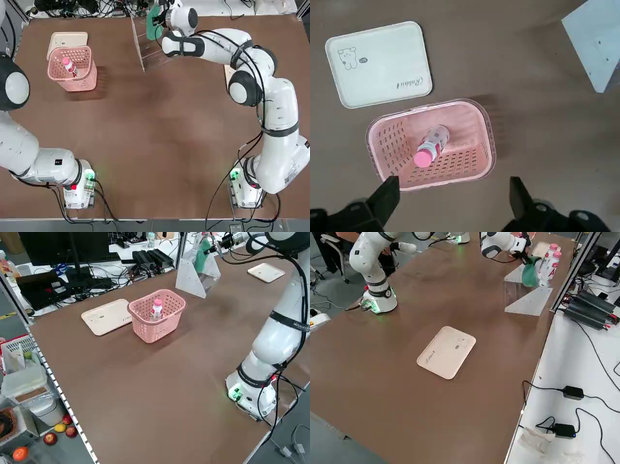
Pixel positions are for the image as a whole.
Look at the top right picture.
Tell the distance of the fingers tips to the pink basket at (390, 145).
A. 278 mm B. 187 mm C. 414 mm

C

